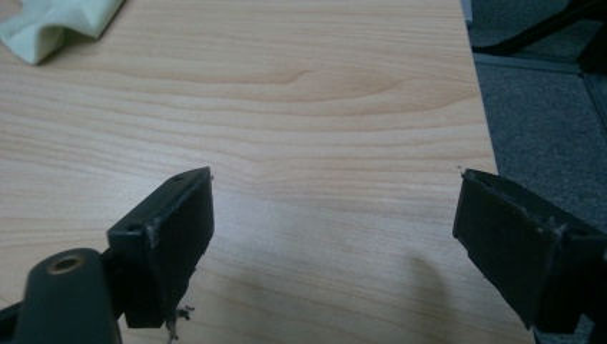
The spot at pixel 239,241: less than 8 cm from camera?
Nope

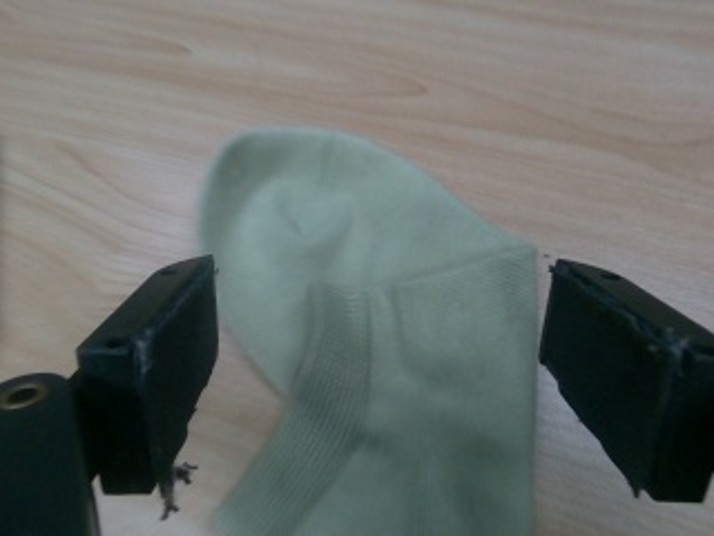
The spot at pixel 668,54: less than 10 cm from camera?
Nope

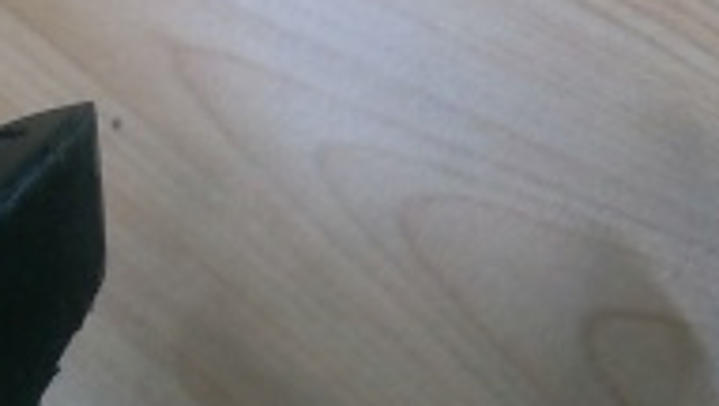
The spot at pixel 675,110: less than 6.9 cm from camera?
Nope

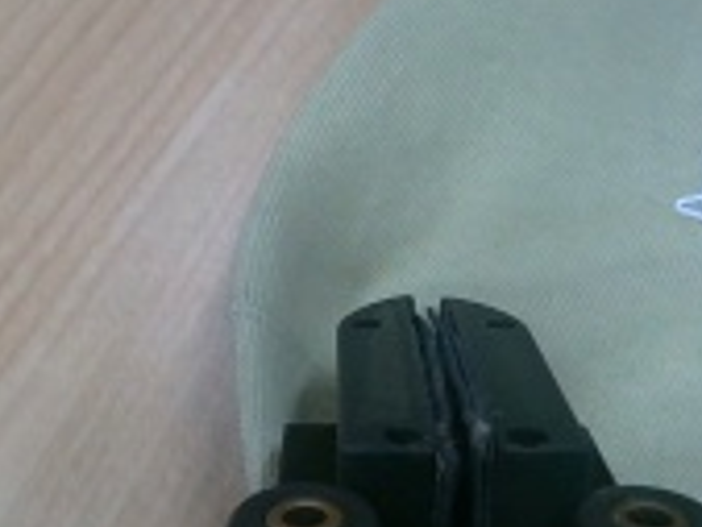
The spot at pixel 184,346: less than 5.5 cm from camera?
Nope

